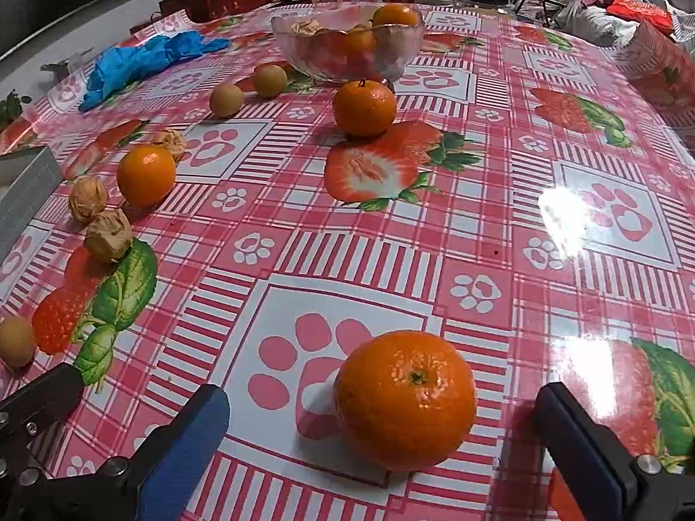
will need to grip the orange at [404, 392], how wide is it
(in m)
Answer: 0.036 m
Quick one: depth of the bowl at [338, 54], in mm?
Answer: 227 mm
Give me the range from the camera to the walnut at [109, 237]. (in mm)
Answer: 138 mm
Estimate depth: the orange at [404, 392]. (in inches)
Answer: 3.3 in
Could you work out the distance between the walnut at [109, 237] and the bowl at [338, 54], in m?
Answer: 0.199 m
